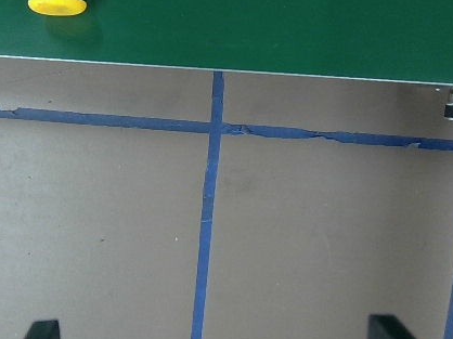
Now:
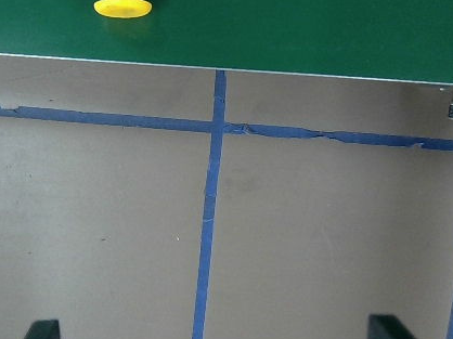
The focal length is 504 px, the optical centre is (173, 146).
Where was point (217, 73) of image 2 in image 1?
[214, 74]
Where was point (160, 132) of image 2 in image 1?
[159, 133]
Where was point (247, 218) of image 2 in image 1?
[245, 218]
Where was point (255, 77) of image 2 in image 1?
[252, 78]
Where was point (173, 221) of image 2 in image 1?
[172, 221]
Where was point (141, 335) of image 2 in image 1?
[140, 335]
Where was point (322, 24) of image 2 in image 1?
[318, 25]
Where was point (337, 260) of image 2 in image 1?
[335, 260]
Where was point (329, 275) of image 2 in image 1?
[328, 275]
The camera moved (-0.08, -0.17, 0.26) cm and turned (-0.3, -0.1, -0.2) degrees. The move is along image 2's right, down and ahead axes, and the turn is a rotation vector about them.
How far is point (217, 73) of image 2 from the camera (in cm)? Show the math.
Same point in image 1: (214, 74)
Lens distortion: small
Without the rotation = (214, 74) rotated by (0.3, 0.1, 0.2) degrees = (215, 71)
Disparity in x = 215 - 217 = -2 px, too small to triangulate
Estimated depth ~ 43.6 cm
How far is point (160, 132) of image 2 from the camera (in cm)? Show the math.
Same point in image 1: (159, 133)
Lens distortion: small
Without the rotation = (159, 133) rotated by (0.3, 0.1, 0.2) degrees = (160, 130)
Disparity in y = 130 - 132 = -2 px, too small to triangulate
Estimated depth ~ 44.3 cm
